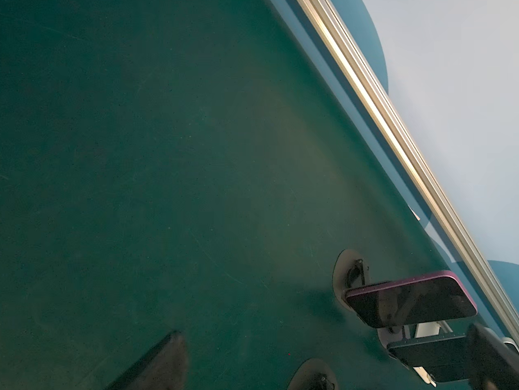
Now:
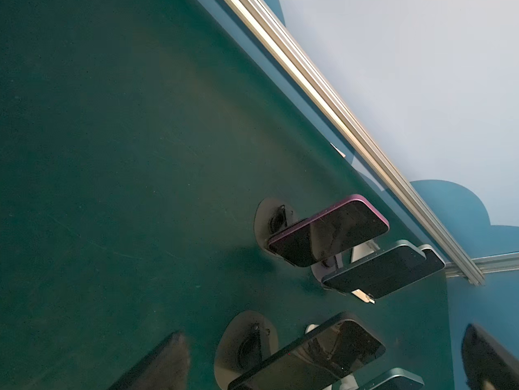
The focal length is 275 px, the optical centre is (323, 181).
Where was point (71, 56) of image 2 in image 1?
[227, 107]
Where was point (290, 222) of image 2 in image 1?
[368, 278]
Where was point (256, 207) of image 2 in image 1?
[337, 256]
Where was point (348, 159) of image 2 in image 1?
[422, 223]
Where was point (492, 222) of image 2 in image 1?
out of view
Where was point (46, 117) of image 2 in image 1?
[204, 153]
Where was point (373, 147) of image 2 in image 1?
[453, 217]
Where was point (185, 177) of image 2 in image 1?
[286, 217]
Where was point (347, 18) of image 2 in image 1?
[448, 96]
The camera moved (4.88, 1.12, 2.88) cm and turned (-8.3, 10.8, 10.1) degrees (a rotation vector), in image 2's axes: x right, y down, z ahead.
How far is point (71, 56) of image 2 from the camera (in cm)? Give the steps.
Match in image 1: (227, 107)
Lens distortion: small, but non-square pixels can throw off triangulation
Depth ≈ 27.1 cm
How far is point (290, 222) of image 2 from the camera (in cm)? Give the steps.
Match in image 1: (368, 278)
Lens distortion: small, but non-square pixels can throw off triangulation
Depth ≈ 40.0 cm
